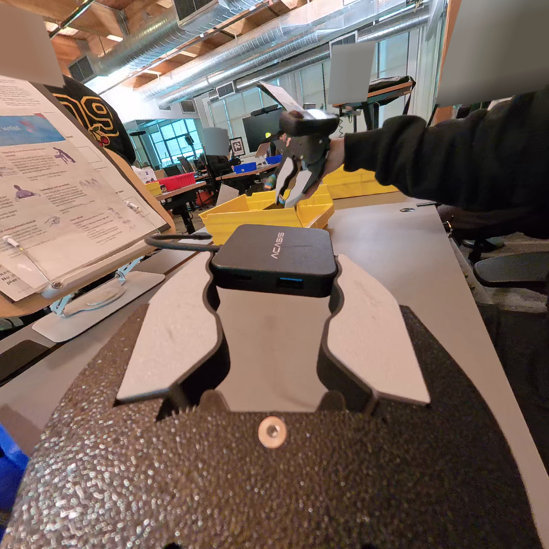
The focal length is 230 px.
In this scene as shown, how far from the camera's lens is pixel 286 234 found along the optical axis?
13.9 cm

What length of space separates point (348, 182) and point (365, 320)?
868mm

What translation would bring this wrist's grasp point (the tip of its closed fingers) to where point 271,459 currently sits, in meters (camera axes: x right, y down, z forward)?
(0.000, 0.047, -0.098)

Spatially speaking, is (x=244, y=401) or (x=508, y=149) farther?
(x=508, y=149)

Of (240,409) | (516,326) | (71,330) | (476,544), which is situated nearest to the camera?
(476,544)

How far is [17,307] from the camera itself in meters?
0.308

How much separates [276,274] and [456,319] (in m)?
0.272

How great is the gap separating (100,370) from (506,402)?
278 mm

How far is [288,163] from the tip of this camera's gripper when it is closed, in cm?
38.2

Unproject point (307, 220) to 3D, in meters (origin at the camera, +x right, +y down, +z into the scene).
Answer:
(0.097, -0.159, 0.674)

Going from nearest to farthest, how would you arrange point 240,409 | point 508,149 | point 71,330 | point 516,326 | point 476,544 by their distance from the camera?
point 476,544 < point 240,409 < point 516,326 < point 508,149 < point 71,330

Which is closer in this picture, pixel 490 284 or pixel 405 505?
pixel 405 505

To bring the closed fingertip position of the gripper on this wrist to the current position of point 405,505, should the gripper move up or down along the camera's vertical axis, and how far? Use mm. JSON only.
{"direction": "down", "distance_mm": 51}

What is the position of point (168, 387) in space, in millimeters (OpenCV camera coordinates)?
(-28, 30, 61)

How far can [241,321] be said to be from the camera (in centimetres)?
34.8

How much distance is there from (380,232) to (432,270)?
7.55 inches

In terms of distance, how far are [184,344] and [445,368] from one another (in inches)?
3.07

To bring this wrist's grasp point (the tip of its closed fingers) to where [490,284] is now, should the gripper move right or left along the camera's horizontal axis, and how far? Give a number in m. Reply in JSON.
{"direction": "right", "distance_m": 0.352}

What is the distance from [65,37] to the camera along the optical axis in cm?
410.9

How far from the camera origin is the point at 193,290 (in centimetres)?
9.6

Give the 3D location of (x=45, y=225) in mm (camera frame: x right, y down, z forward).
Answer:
(-358, -76, 360)

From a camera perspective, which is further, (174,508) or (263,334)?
(263,334)

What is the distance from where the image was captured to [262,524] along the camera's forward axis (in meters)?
0.038

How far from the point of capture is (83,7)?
283.0 cm

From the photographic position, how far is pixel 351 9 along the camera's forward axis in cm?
421.3

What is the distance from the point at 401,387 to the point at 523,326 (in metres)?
0.386

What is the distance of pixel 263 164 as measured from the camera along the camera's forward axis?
380.0 cm
